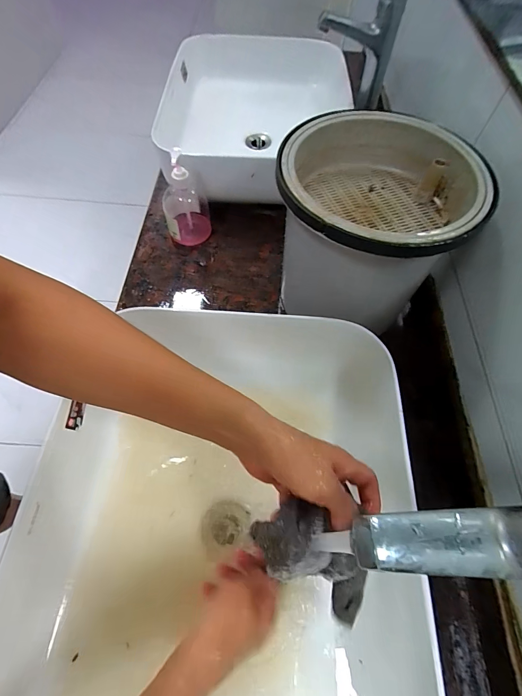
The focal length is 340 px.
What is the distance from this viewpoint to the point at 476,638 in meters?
0.392

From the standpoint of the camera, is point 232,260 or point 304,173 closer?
point 304,173

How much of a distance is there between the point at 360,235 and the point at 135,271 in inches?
17.62

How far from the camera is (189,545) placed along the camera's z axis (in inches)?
16.04

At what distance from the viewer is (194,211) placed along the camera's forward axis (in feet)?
2.295

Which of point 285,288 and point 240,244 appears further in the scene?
point 240,244

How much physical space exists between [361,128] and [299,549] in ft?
1.767

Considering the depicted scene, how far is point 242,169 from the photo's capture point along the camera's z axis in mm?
632

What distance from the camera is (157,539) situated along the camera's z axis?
0.409m

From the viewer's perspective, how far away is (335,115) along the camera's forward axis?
0.474 m

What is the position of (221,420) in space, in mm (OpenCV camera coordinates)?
(-32, 59, 275)

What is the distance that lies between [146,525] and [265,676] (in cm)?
19.9

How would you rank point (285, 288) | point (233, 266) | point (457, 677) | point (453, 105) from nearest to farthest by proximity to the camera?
point (457, 677) < point (285, 288) < point (233, 266) < point (453, 105)

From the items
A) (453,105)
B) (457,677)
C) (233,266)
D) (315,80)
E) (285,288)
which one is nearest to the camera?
(457,677)

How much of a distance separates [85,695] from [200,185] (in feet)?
2.417

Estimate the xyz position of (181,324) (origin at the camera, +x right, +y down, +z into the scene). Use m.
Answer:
(-0.105, -0.031, 0.446)

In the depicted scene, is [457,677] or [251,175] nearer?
[457,677]

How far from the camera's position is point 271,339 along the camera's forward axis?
457 millimetres

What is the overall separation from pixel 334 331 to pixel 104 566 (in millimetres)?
391

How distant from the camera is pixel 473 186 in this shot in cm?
44.2

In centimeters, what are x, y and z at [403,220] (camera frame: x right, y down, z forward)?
(20.1, -17.9, 47.7)

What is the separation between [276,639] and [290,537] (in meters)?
0.190

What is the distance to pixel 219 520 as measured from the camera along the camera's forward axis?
0.419m
